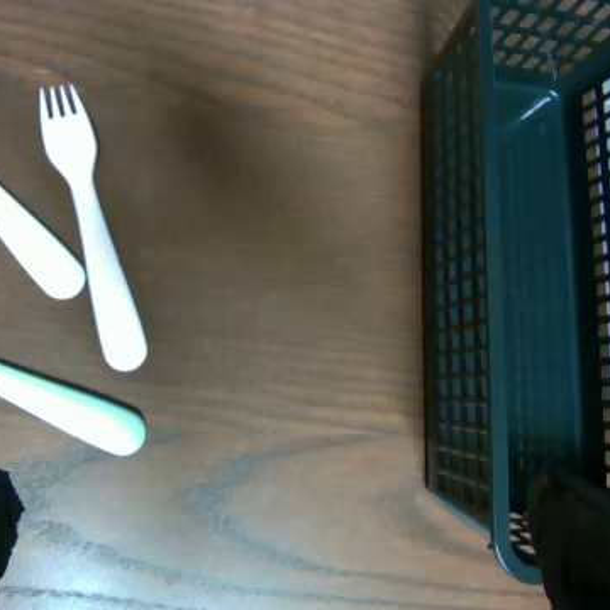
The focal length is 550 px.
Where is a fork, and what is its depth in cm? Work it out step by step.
Location: (65, 121)
Endpoints: (56, 88), (126, 369)
Size in the image = √((126 - 56)² + (369 - 88)²) = 290 px
Actual size ≈ 15.6 cm
Distance from the camera = focal length · actual size / size in the image = 550 · 15.6 / 290 = 29.6 cm
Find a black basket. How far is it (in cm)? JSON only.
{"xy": [580, 371], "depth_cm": 32.9}
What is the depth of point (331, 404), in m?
0.301
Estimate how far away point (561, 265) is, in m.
0.341
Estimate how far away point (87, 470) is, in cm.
27.0
